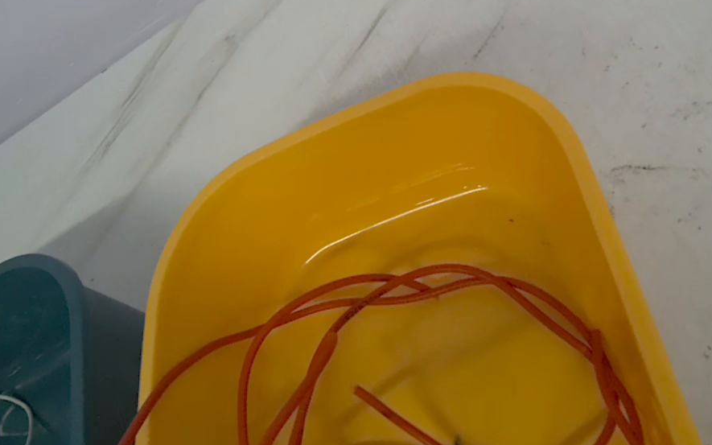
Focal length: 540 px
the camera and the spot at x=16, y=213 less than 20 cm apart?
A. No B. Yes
A.
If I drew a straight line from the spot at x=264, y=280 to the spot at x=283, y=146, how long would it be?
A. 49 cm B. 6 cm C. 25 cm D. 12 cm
B.
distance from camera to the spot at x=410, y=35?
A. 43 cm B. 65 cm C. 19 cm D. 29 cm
D.
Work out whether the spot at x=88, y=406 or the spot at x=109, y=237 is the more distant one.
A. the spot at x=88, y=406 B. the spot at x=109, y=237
B.
